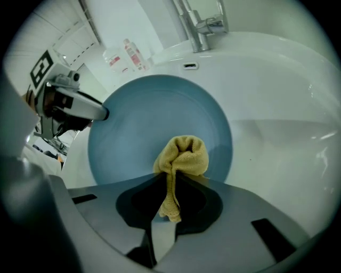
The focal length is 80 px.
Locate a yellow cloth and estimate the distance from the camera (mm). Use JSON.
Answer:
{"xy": [183, 155], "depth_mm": 99}

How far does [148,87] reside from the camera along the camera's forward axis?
12.2cm

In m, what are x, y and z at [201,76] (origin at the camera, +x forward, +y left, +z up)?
(0.150, -0.068, 0.130)

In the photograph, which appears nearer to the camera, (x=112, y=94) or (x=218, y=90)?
(x=112, y=94)

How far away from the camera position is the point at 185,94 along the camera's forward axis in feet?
0.43

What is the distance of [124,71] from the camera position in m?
0.97

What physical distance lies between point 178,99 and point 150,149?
0.10 meters

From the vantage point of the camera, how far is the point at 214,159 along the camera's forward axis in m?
0.12

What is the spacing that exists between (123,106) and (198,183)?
16.0 centimetres

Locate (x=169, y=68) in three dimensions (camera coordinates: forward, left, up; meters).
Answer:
(0.212, 0.004, 0.214)

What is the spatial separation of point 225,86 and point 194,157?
0.460ft

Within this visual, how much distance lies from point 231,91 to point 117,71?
1.56m

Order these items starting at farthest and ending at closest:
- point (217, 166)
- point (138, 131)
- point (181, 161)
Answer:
1. point (138, 131)
2. point (217, 166)
3. point (181, 161)

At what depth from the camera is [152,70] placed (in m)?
0.29

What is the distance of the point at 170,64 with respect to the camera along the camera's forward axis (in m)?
0.20

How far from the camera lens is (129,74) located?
1.03m

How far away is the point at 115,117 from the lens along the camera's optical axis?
13.2 centimetres

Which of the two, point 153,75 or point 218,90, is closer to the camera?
point 153,75
